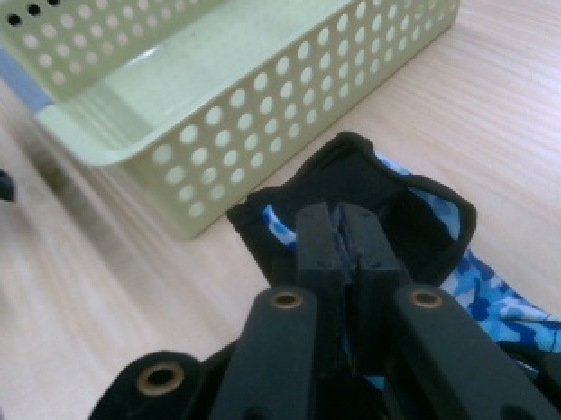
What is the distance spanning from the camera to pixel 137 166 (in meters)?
0.171

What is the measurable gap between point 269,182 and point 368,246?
167 millimetres

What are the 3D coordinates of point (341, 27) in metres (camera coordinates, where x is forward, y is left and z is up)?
(0.207, -0.033, 0.097)

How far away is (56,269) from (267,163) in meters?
0.142

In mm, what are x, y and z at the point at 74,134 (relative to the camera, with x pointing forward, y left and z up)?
(173, 89, 33)

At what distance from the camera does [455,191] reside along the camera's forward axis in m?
0.215

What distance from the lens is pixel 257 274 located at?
21.3cm

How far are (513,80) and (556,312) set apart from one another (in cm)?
16.0

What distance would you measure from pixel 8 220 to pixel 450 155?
291 millimetres

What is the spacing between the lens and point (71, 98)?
12.98 inches

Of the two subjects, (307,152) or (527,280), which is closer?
(527,280)

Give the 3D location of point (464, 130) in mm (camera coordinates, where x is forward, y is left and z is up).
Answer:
(241, -115, 50)

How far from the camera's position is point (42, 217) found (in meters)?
0.265

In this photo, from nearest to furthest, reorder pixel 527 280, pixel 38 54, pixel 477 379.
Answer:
pixel 477 379 < pixel 527 280 < pixel 38 54

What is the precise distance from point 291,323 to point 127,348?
171 millimetres

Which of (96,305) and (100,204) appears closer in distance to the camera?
(96,305)

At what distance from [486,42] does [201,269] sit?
258 millimetres

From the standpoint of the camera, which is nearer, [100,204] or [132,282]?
[132,282]

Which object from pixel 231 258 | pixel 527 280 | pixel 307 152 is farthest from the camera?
pixel 307 152

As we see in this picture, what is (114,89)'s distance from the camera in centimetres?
32.8

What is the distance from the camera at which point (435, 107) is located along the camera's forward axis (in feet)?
0.837

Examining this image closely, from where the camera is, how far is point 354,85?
250 mm

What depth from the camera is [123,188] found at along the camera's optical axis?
26.6cm
